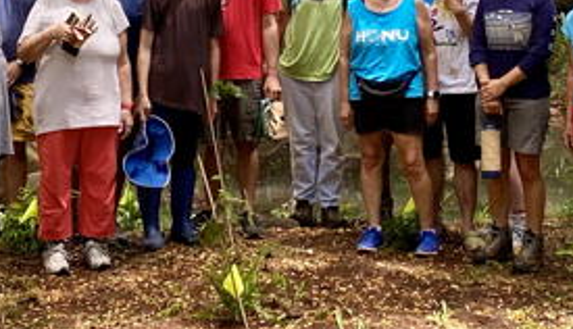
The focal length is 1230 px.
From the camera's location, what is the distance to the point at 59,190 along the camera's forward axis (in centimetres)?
587

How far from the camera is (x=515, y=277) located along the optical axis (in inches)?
233

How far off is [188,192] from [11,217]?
91 centimetres

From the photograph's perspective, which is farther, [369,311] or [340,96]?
[340,96]

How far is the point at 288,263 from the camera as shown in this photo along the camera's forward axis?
602 cm

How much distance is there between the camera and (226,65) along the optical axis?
6.68m

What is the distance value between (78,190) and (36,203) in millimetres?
302

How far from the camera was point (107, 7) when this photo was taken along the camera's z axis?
5925mm

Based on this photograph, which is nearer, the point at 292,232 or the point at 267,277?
the point at 267,277

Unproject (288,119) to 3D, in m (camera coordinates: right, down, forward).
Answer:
(0.01, -0.26, 7.03)

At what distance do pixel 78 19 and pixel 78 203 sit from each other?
0.97m

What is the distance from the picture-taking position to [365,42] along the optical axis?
6.22 meters

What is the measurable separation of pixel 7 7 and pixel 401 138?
7.02ft

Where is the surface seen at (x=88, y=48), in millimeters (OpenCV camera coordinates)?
(-940, -549, 5814)

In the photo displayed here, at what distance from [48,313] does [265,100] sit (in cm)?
199

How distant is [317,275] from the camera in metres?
5.79

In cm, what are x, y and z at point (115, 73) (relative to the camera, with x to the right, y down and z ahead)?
(-83, -44, 597)

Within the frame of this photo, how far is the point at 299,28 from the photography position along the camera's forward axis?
6.75m

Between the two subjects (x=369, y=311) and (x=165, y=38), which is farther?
(x=165, y=38)

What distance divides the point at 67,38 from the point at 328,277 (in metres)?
1.64

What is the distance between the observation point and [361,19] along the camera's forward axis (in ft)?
20.5
